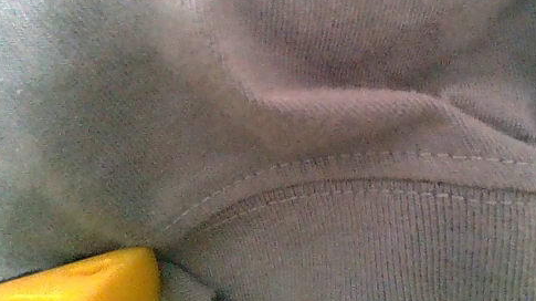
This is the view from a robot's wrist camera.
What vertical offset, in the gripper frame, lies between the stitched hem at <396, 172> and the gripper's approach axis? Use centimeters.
up by 3.0
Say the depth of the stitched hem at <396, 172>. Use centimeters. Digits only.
7.4
